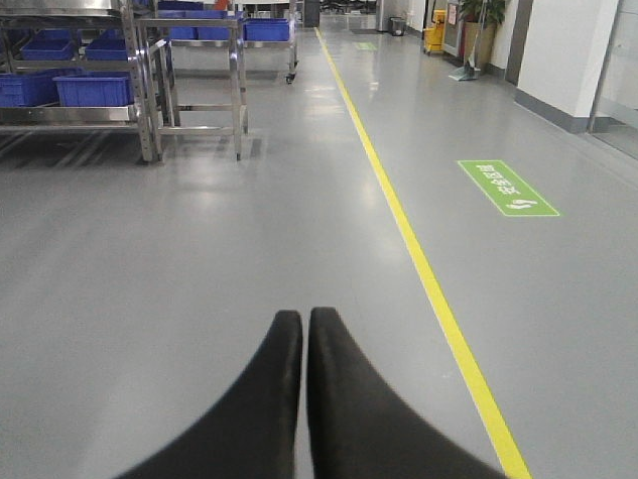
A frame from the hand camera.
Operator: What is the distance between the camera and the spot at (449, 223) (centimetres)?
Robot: 223.9 cm
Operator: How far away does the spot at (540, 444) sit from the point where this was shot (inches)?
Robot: 47.8 in
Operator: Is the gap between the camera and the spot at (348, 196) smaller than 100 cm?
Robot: no
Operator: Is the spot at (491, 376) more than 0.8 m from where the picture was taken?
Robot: yes
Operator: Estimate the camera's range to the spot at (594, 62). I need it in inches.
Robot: 130.2 in
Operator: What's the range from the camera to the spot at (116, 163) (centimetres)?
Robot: 282.3 cm
